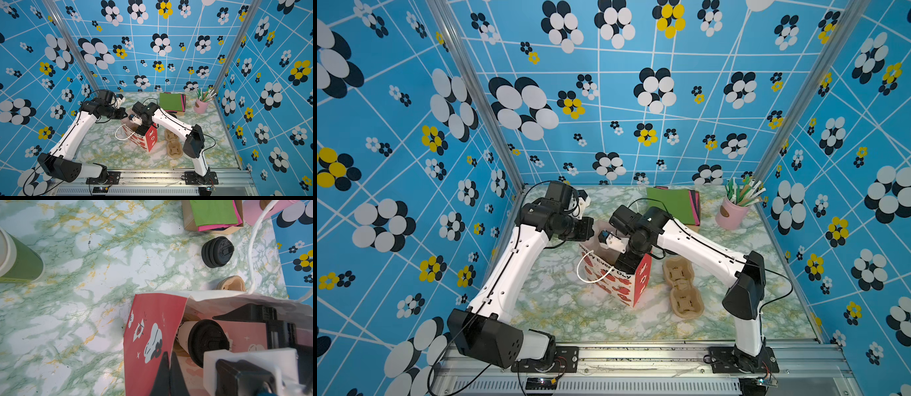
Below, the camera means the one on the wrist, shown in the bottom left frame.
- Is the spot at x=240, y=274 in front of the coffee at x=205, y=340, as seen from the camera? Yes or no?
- No
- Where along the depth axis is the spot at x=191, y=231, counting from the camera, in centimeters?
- Approximately 37.0 centimeters
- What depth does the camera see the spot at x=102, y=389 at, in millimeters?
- Approximately 311 millimeters
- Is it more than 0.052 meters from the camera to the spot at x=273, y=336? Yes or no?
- Yes
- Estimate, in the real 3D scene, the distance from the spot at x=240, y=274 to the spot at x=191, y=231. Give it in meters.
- Approximately 0.262 meters
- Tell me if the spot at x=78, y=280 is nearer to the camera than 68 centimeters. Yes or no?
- Yes
